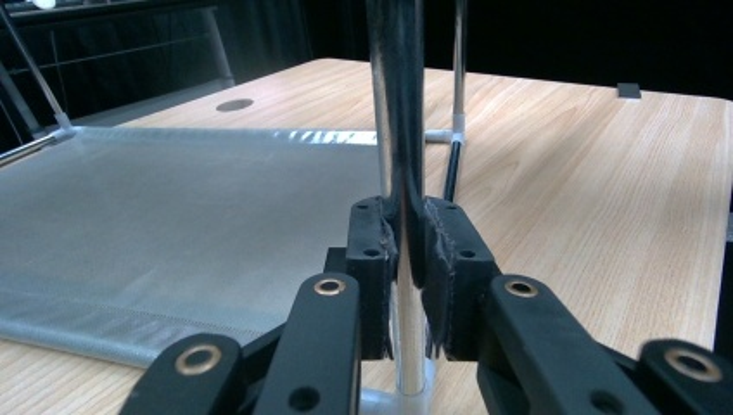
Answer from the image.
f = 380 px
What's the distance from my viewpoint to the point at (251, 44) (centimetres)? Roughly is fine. approx. 202 centimetres
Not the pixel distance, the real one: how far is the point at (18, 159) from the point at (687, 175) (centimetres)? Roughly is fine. approx. 65 centimetres
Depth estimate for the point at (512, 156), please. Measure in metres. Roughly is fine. approx. 0.32 metres
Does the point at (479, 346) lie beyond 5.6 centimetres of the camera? yes
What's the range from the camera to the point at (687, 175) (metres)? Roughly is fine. approx. 0.27 metres
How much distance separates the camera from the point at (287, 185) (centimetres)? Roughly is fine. approx. 31 centimetres
